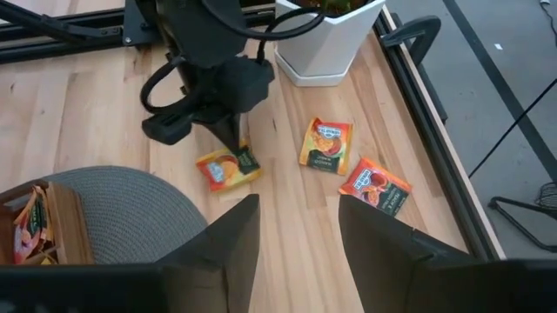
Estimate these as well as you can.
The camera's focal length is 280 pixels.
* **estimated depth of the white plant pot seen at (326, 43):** 0.35 meters
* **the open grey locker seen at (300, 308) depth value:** not found
